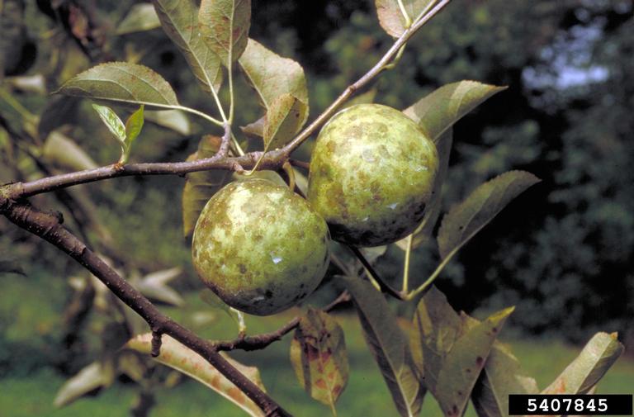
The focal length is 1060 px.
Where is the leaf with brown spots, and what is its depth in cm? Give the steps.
Pixel: (122, 85)
Edges: (64, 82), (173, 91)
Size in the image = sqrt((173 - 64)^2 + (91 - 82)^2) = 109 px
True size ≈ 5.4 cm
Distance from the camera = focal length * true size / size in the image = 1060 * 5.4 / 109 = 52.5 cm
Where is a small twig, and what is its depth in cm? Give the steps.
Pixel: (272, 335)
Edges: (218, 350), (348, 299)
Size in the image = sqrt((348 - 218)^2 + (350 - 299)^2) = 140 px
True size ≈ 7.2 cm
Distance from the camera = focal length * true size / size in the image = 1060 * 7.2 / 140 = 54.5 cm
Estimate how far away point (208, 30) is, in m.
0.524
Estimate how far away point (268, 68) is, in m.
0.564
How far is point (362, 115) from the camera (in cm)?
49.1
